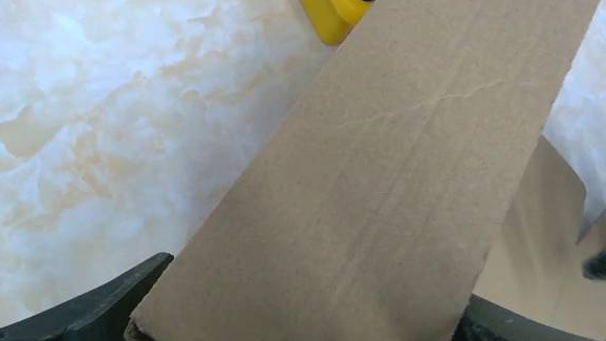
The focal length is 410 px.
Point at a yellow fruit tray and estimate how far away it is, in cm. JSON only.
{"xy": [334, 8], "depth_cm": 28.8}
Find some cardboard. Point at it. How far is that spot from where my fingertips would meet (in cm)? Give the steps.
Where the fingertips would meet: pixel (278, 262), depth ≈ 14.9 cm
Cardboard: pixel (306, 313), depth ≈ 8.2 cm
Forward = object depth - fingertip depth = 8.2 - 14.9 = -6.7 cm
Right of the fingertips ≈ 0.5 cm
Down from the fingertips ≈ 0.2 cm
Distance = √(forward² + right² + down²) = √((-6.7)² + 0.5² + 0.2²) = 6.7 cm
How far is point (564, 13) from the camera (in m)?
0.116
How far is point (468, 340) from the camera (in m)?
0.083
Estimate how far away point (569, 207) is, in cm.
38.0
